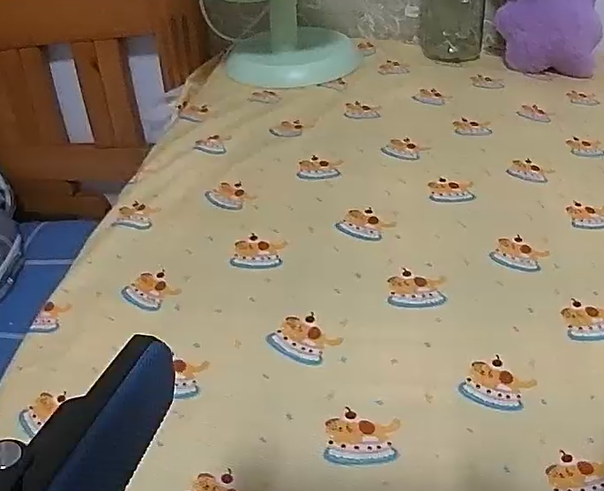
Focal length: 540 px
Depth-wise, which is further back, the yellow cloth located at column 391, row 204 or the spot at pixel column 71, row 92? The spot at pixel column 71, row 92 is the more distant one.
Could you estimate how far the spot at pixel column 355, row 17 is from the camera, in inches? Estimated at 27.9 in.
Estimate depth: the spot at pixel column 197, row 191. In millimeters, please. I'd say 447 mm.
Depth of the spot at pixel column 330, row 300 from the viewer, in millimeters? Its depth is about 345 mm.
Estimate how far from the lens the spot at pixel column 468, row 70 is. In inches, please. Depth: 24.0 in.
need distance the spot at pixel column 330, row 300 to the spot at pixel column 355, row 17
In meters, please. The distance is about 0.509 m.
